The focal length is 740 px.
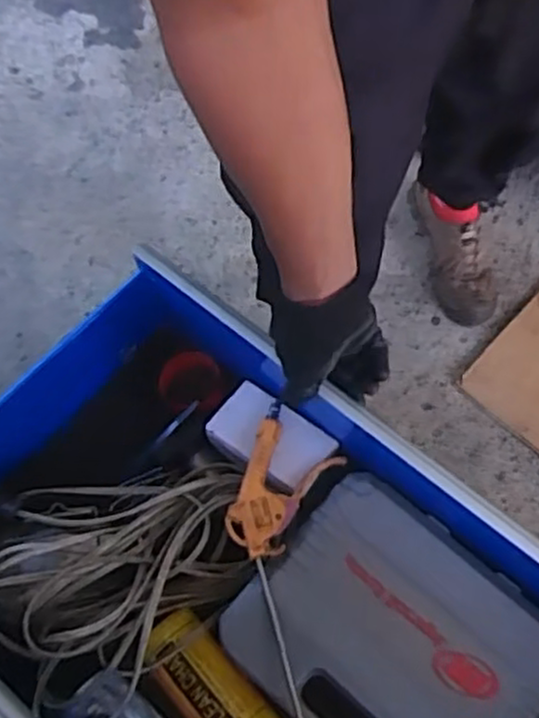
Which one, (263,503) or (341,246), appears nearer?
(341,246)

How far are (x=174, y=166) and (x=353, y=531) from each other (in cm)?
91.5

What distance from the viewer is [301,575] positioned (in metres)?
0.655

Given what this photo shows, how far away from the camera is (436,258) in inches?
50.06

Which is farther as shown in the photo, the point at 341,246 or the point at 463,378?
the point at 463,378

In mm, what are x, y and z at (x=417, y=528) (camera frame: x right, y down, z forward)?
(137, 157, 678)

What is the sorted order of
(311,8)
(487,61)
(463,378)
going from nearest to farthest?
(311,8) < (487,61) < (463,378)

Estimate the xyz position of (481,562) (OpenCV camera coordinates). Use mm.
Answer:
(196, 189, 671)

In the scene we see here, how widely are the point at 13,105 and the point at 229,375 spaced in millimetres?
1008

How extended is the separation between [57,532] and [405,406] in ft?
2.181

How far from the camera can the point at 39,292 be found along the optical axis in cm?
127.6

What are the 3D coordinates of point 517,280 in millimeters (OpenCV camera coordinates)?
(437, -138, 1274)

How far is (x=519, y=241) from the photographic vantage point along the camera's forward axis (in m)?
1.314

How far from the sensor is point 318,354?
621 mm

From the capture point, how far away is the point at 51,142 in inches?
57.52

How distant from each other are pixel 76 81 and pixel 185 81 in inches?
47.92

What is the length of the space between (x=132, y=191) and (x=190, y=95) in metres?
1.003

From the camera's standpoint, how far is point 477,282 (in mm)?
1222

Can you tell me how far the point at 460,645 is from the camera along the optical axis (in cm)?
63.2

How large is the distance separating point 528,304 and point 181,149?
69.7 centimetres

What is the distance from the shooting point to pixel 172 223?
1347 millimetres

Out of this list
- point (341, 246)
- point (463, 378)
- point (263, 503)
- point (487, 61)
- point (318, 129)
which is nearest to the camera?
point (318, 129)

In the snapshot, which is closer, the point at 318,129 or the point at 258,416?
the point at 318,129
